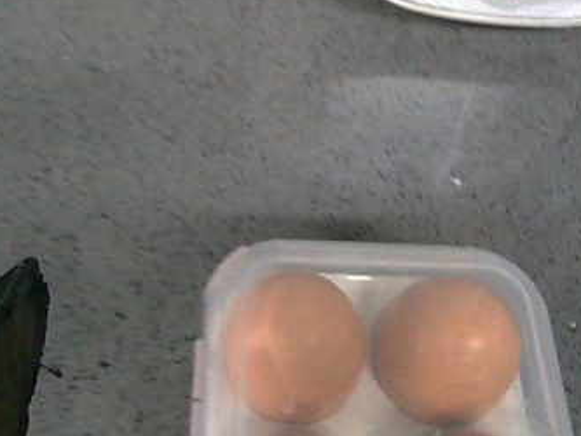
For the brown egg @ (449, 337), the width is 4.3 centimetres.
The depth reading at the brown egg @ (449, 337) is 19.6 centimetres.
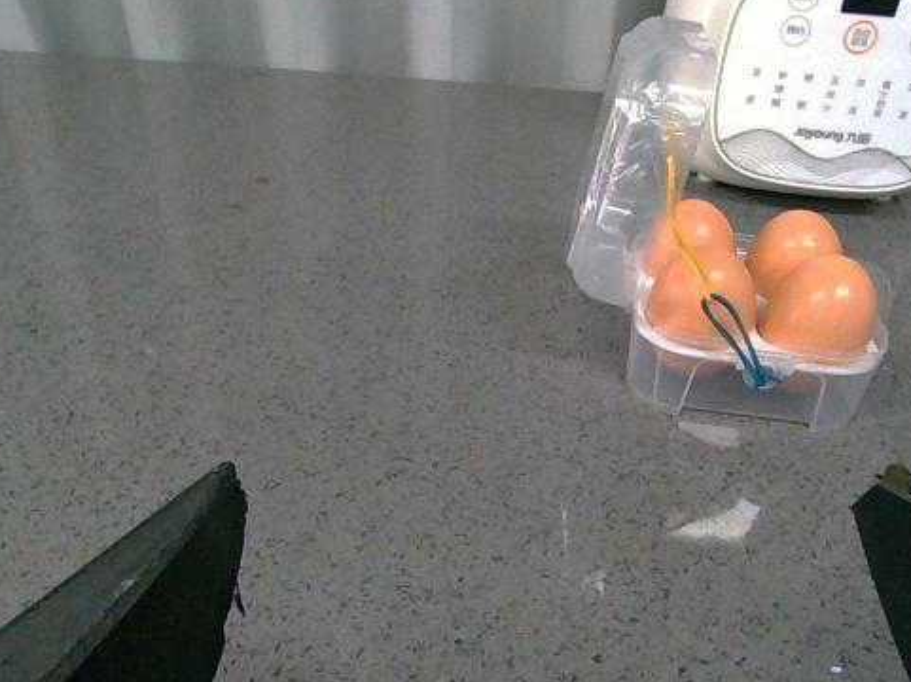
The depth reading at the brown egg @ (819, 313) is 29.2 centimetres.
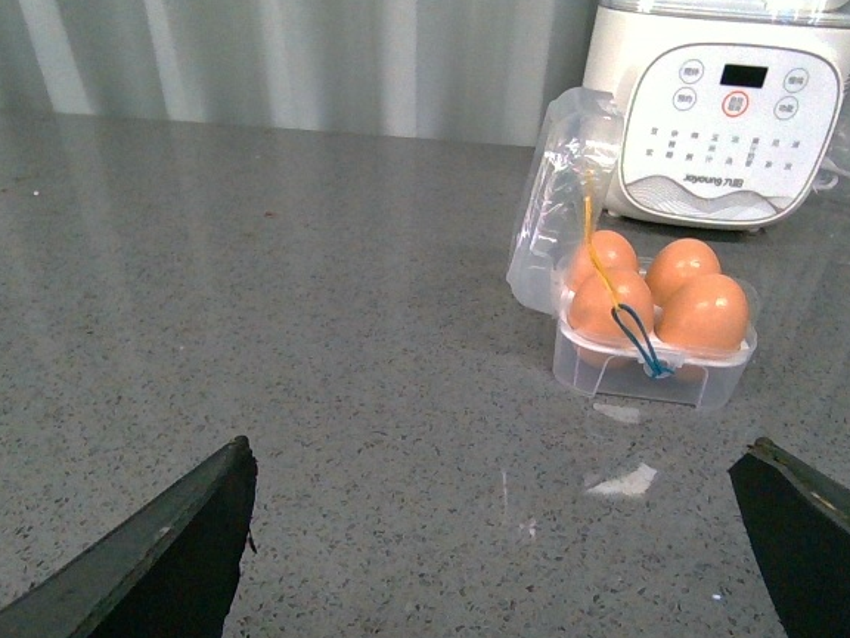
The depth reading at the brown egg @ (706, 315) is 29.3 centimetres.
